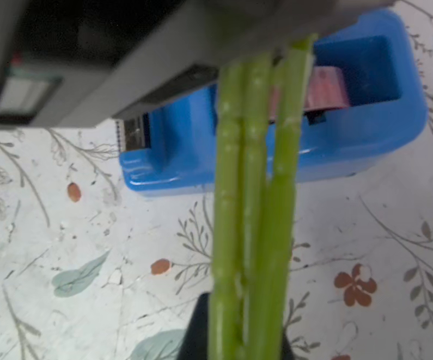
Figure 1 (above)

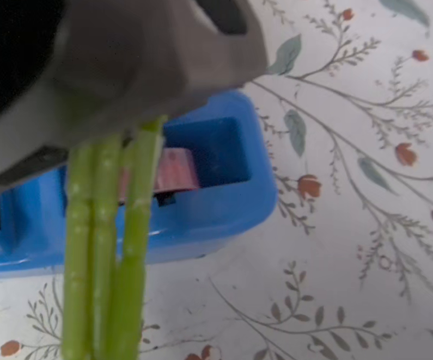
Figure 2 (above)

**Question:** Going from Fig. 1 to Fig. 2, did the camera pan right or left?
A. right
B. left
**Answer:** A.

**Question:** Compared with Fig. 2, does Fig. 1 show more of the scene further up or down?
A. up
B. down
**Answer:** B.

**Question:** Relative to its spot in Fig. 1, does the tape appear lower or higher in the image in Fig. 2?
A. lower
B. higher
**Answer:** A.

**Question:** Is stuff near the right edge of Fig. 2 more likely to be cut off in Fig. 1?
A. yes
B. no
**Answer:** A.

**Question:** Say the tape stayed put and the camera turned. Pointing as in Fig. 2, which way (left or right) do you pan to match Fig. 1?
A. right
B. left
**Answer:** B.

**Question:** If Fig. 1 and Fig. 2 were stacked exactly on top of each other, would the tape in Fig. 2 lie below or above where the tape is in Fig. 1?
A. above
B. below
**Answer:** B.

